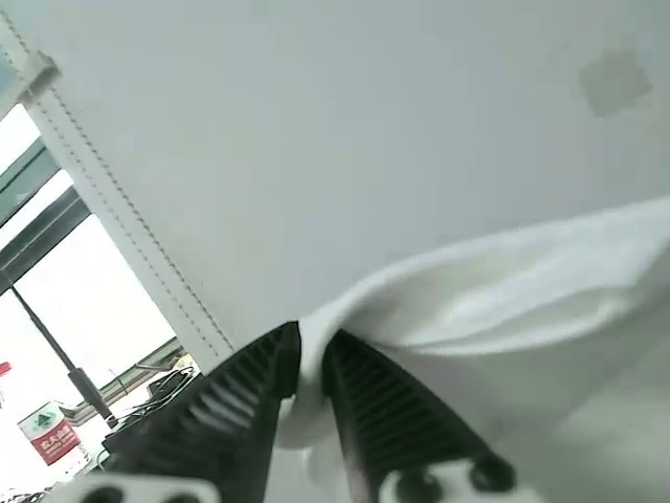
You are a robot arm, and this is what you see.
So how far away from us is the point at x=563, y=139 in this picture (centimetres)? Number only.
52.4
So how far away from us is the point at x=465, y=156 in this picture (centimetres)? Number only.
54.6
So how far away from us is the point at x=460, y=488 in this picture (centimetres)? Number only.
7.3
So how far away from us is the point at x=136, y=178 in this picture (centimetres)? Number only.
63.6
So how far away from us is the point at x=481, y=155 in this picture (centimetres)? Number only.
54.2
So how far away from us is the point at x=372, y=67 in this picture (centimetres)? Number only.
55.0
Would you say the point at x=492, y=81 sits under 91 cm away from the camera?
yes
